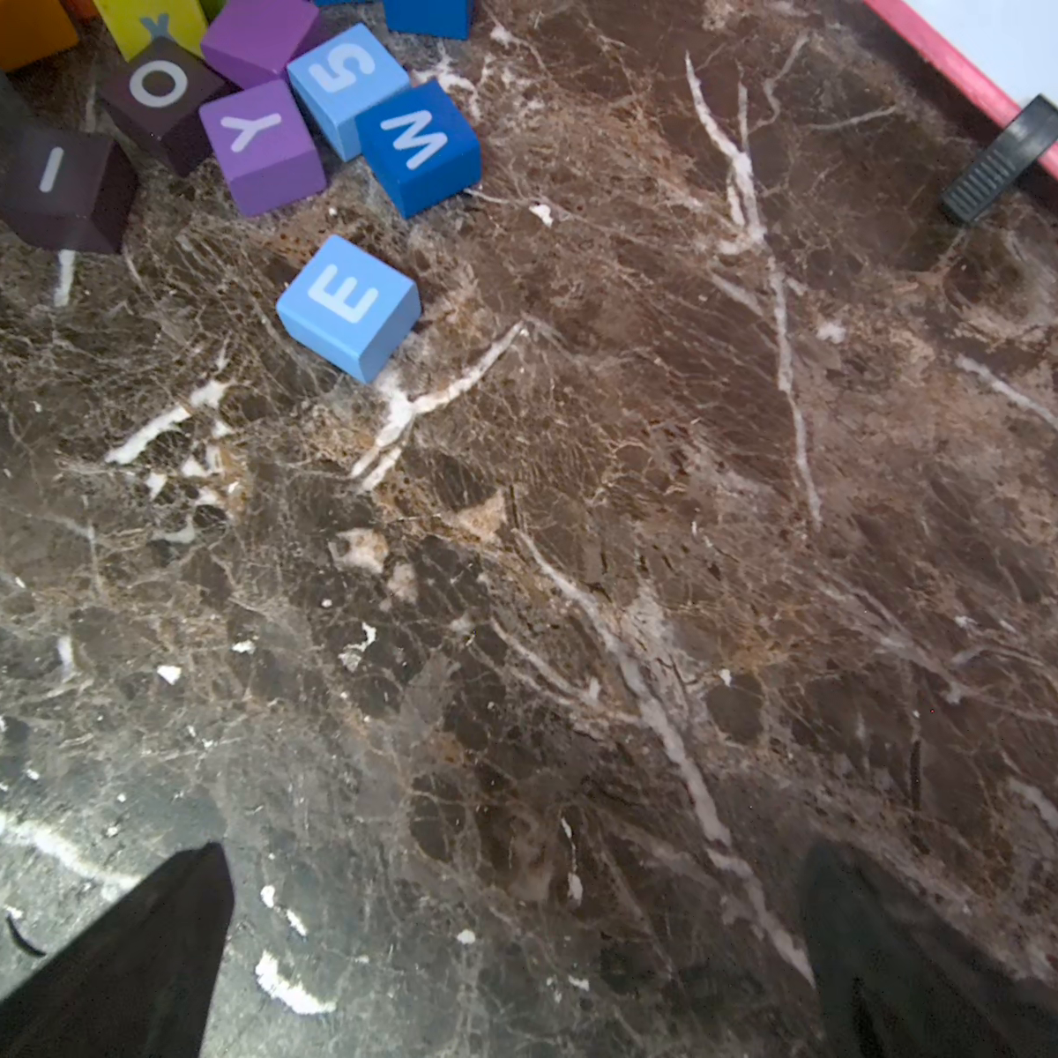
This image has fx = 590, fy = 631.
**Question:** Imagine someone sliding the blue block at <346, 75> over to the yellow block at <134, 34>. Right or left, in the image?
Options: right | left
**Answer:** left

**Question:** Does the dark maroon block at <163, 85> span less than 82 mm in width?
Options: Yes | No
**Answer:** Yes

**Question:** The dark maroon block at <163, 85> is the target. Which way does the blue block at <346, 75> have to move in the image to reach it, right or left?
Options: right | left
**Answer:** left

